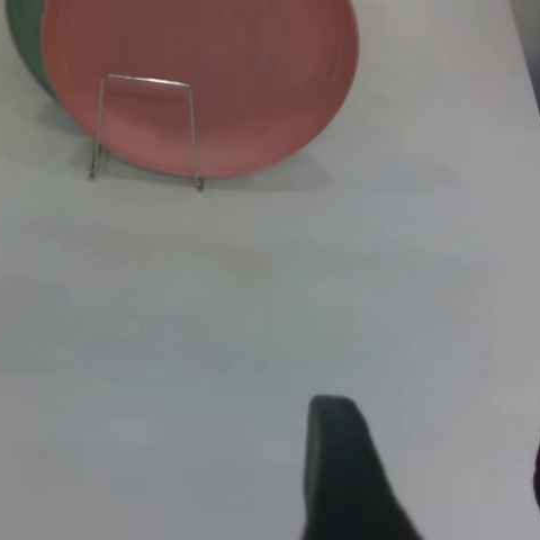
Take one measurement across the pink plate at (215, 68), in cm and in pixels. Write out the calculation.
True size ≈ 21.1 cm
Edge pixels: (51, 94), (347, 94)
Apparent size = 347 - 51 = 296 px
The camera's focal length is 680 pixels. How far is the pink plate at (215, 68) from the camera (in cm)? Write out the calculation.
Depth = focal length × true size / apparent size = 680 × 21.1 / 296 = 48.5 cm
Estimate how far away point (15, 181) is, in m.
0.533
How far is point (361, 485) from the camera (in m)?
0.094
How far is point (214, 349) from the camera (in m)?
0.467
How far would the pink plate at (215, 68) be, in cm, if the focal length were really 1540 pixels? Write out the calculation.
Depth = focal length × true size / apparent size = 1540 × 21.1 / 296 = 109.8 cm
